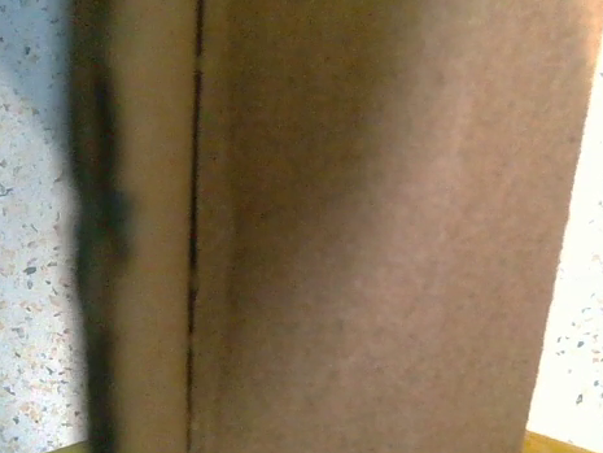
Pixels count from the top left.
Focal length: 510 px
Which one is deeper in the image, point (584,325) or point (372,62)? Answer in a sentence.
Of point (372,62) and point (584,325), the one with the larger depth is point (584,325).
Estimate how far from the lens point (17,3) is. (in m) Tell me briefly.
Point (17,3) sits 0.185 m from the camera.
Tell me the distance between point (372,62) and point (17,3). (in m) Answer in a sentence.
A string stretched from point (372,62) to point (17,3) would measure 0.181 m.
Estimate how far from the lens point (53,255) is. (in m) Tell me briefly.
The photo places point (53,255) at a depth of 0.200 m.
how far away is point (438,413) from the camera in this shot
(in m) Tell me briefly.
The distance from the camera to point (438,413) is 0.060 m.
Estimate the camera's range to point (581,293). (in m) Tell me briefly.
The z-distance from the camera to point (581,293) is 0.192 m.
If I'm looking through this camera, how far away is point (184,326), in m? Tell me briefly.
Point (184,326) lies at roughly 0.058 m from the camera.
